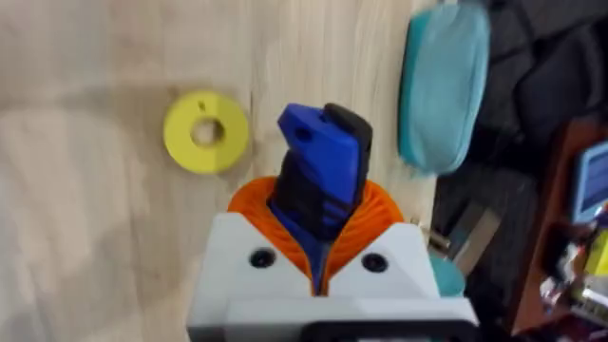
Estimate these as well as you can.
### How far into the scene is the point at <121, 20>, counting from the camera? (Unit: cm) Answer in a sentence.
The z-distance from the camera to the point at <121, 20> is 32.5 centimeters.

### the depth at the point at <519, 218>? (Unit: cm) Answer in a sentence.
In camera coordinates, the point at <519, 218> has a depth of 218.1 centimeters.

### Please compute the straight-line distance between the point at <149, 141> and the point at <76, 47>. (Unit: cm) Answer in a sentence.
The segment joining the point at <149, 141> and the point at <76, 47> has a length of 10.5 centimeters.

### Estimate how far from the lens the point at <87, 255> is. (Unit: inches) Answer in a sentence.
The point at <87, 255> has a depth from the camera of 14.1 inches.

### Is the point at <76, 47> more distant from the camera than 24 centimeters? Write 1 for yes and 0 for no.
1

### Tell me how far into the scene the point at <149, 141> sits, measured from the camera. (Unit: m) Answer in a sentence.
The estimated depth of the point at <149, 141> from the camera is 0.360 meters.

